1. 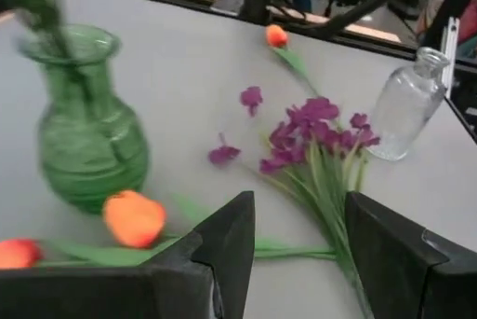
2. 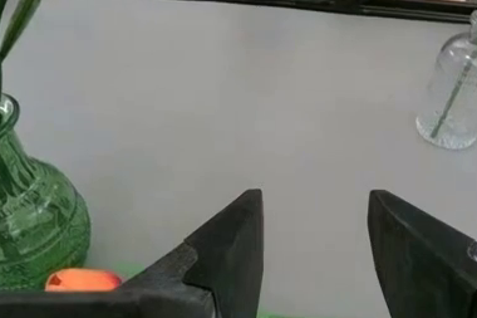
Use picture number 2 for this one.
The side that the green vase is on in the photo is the left.
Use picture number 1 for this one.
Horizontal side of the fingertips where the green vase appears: left
